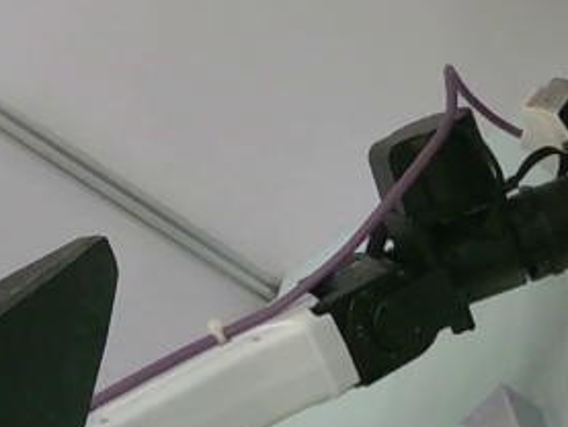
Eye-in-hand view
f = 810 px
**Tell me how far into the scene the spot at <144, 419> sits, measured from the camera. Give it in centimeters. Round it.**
42

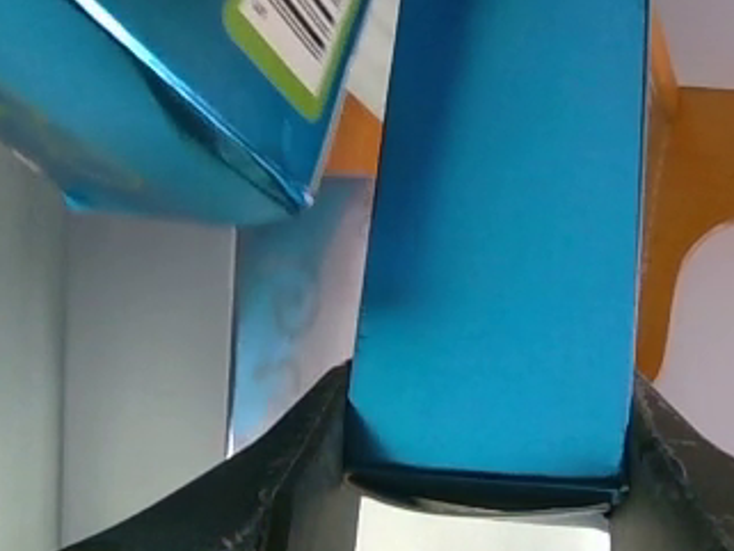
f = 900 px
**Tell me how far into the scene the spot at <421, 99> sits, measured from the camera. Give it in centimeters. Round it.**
13

